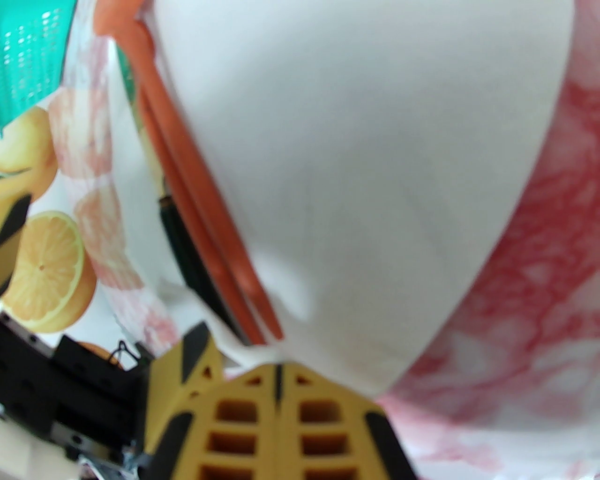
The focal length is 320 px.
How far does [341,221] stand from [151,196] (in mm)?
108

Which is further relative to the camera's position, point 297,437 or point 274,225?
point 274,225

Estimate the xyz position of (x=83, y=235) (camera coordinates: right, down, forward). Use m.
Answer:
(-0.386, 0.019, 0.515)

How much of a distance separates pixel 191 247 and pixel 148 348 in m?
0.384

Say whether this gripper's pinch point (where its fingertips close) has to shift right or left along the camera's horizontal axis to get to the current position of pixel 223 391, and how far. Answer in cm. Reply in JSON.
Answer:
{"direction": "left", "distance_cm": 1.7}

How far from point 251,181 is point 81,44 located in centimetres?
23.7

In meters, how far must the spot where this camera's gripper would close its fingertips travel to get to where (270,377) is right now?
0.015

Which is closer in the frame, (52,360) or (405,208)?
(405,208)

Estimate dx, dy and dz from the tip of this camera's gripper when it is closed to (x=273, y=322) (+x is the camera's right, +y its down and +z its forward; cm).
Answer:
(-0.5, -1.4, 2.0)

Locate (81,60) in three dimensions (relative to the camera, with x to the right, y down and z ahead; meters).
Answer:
(-0.172, -0.142, 0.194)

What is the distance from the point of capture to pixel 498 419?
0.057 m

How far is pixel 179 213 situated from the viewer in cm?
12.5

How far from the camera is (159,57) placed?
100 mm

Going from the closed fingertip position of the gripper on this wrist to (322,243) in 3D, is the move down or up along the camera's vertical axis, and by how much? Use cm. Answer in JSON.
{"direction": "up", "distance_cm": 4.4}

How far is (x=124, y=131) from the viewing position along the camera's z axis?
0.149 metres

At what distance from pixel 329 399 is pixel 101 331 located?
777 millimetres

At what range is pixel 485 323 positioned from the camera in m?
0.055

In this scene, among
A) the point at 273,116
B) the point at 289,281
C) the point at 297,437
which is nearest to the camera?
the point at 297,437

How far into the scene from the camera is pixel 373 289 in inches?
2.92

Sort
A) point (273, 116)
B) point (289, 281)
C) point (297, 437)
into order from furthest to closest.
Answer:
point (289, 281)
point (273, 116)
point (297, 437)

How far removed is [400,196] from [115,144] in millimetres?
174

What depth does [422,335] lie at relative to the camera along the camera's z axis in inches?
2.71

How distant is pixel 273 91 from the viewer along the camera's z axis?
7.2cm

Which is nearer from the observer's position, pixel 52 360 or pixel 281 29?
pixel 281 29

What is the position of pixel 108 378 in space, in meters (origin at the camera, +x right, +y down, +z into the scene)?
(-0.092, 0.081, 0.130)

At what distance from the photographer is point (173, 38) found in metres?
0.090

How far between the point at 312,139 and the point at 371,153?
15 mm
